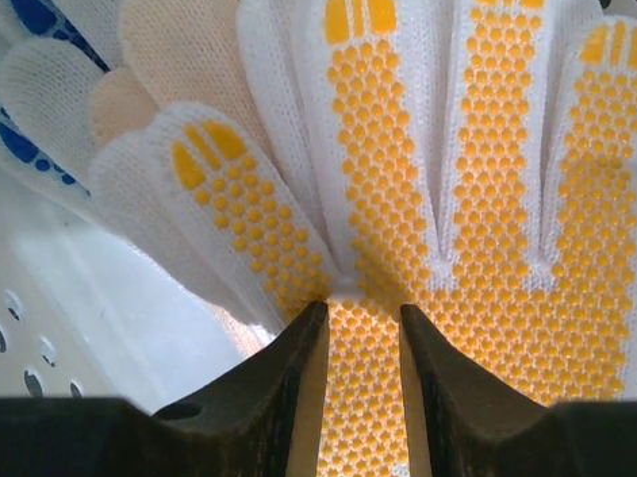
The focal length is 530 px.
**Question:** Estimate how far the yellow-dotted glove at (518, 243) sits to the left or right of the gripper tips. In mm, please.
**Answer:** 42 mm to the right

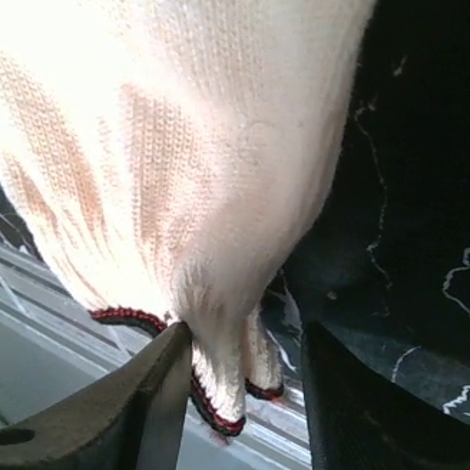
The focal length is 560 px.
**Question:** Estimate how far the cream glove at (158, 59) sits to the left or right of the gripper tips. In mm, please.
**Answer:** 15 mm to the left

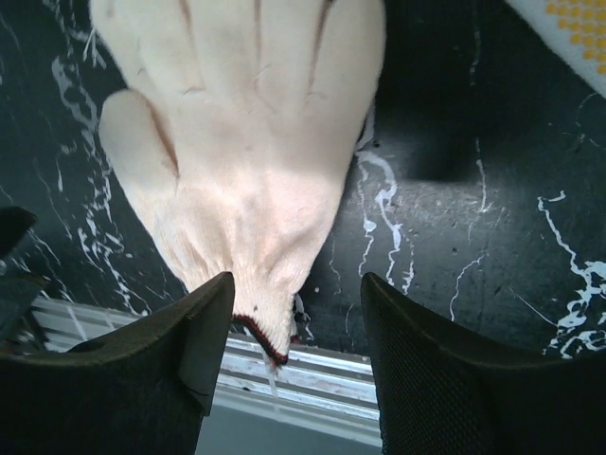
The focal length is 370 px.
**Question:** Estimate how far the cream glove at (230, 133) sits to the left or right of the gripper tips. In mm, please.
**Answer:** 34 mm to the left

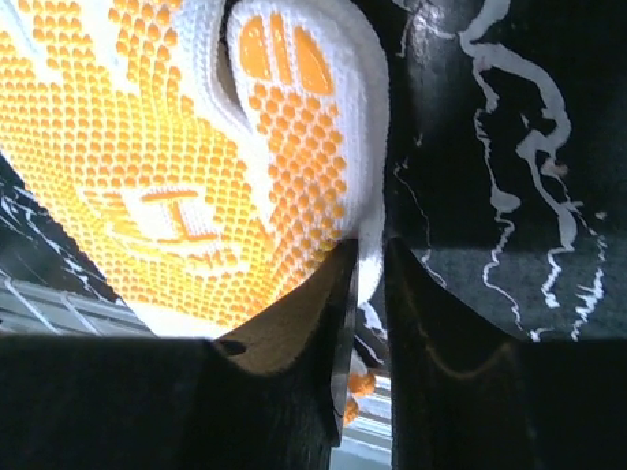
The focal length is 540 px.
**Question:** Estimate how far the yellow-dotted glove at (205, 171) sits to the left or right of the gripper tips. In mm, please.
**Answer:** 43 mm to the left

